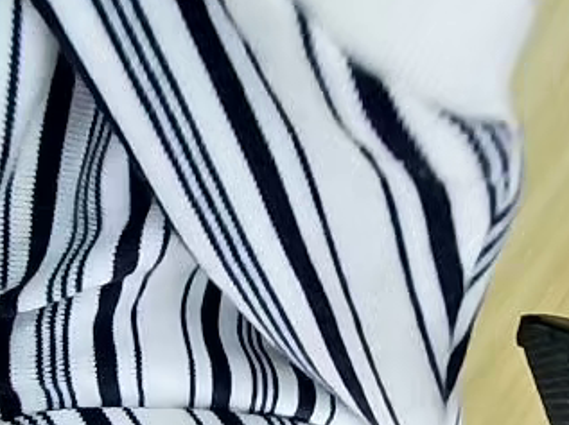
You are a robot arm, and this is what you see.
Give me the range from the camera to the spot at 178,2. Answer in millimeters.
Looks like 82 mm.
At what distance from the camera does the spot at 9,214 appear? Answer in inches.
About 3.5 in from the camera.
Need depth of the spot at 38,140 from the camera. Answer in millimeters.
The camera is 87 mm from the spot at 38,140.
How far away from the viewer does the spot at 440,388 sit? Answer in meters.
That's 0.103 m.
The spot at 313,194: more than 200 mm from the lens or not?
no
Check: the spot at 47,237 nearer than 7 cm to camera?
no
